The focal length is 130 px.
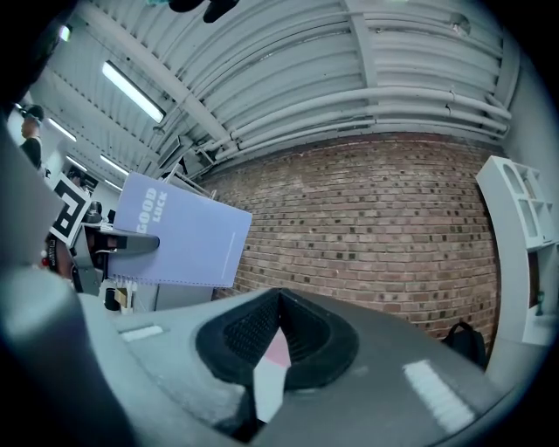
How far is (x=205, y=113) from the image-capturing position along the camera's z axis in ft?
4.27

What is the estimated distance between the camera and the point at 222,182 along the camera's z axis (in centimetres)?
180.9

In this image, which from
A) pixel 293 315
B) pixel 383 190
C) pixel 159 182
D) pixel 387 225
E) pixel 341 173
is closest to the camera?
pixel 293 315

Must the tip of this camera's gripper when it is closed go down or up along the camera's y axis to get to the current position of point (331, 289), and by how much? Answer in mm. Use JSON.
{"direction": "down", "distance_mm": 356}

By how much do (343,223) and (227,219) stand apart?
81.9 cm

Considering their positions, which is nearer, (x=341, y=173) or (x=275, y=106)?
(x=341, y=173)

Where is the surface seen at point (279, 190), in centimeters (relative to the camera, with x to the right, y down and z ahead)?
(0.4, -31.9, 123.9)

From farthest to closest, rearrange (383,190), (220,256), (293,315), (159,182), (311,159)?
(311,159) > (383,190) > (220,256) > (159,182) > (293,315)

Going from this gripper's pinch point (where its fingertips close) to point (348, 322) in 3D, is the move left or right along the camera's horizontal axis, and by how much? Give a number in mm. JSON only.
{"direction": "right", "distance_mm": 43}

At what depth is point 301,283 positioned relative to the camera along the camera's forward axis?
84.1 cm

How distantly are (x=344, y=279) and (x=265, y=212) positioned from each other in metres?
0.85

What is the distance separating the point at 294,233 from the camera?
1.00 meters

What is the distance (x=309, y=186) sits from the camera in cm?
110.8

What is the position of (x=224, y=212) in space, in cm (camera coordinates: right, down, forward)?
(-11.3, -2.3, 25.7)

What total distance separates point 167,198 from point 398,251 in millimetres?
1057

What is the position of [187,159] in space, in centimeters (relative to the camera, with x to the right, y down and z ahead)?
(-155.6, -109.6, 183.4)

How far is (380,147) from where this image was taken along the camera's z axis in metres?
0.93

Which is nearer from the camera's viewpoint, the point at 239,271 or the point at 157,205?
the point at 157,205

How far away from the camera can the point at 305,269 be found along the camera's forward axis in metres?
0.87

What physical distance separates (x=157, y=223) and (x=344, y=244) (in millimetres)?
912

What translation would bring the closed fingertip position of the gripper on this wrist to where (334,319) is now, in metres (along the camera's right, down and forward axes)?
(0.037, -0.001, -0.047)

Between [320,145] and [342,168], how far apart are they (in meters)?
0.43

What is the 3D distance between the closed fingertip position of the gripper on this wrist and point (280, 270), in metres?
0.88

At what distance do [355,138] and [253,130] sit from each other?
1113mm

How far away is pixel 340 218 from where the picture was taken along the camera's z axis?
0.89 m

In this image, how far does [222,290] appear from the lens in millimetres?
1099

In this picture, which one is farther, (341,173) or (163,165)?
(163,165)
